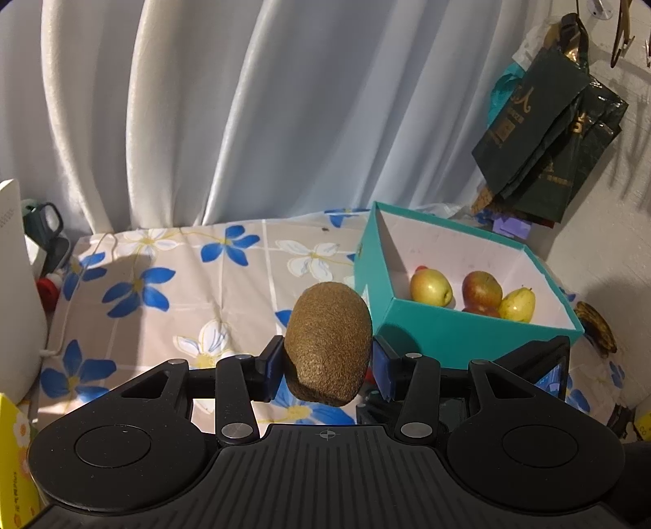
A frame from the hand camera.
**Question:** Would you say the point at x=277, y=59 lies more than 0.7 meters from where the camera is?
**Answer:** no

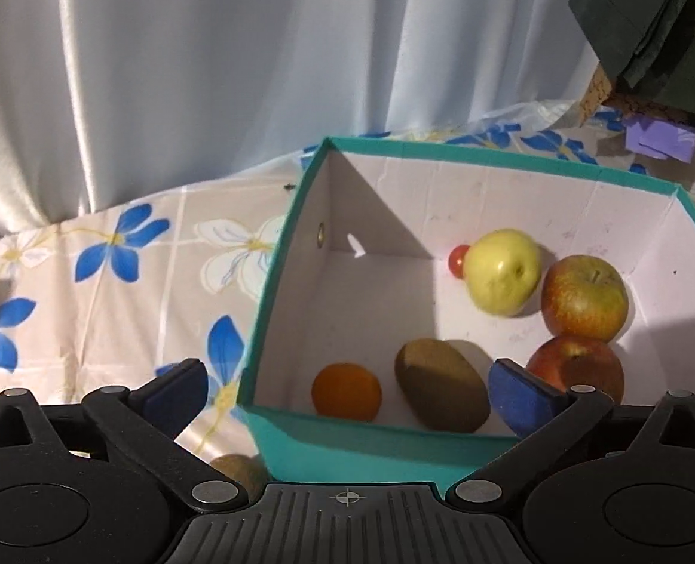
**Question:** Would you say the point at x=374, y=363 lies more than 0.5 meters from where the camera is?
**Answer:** no

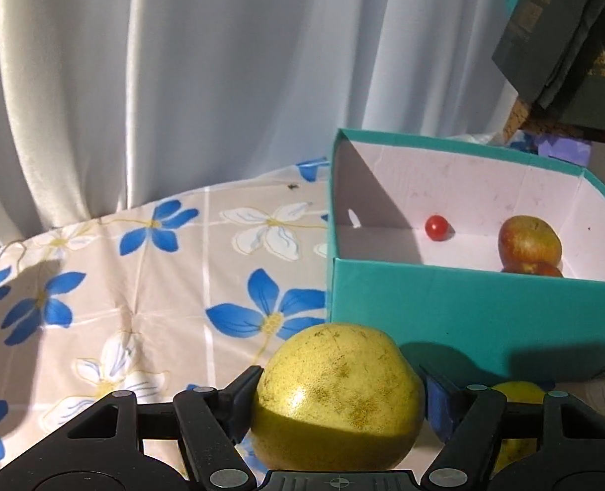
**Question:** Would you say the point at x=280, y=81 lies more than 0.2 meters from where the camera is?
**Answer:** yes

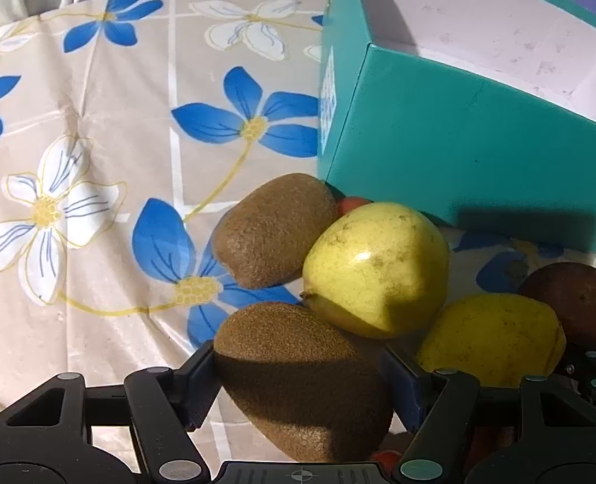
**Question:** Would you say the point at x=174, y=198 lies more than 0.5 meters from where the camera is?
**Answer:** no

